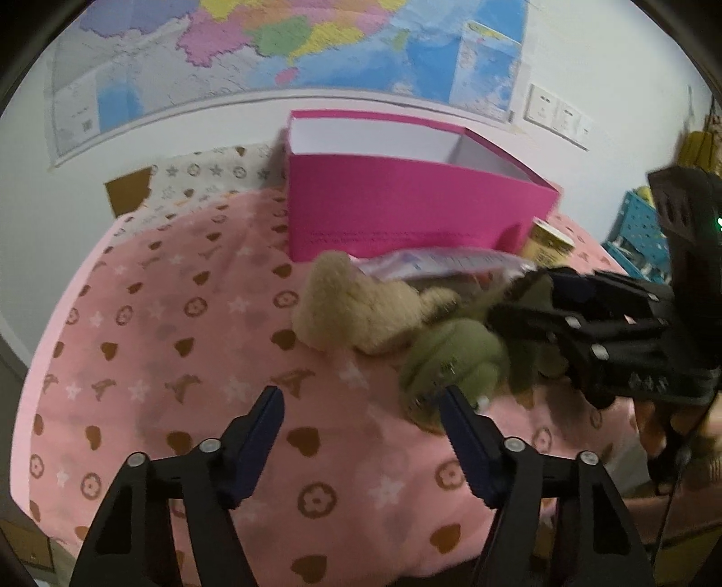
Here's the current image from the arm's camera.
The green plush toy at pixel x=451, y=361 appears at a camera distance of 5.1in.
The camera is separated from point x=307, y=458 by 5.5in.
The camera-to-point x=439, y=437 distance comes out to 6.1in.
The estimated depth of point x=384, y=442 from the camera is 6.0in.
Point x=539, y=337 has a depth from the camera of 4.8in.
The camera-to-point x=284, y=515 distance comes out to 4.6in.
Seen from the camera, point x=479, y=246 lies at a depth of 11.1in.
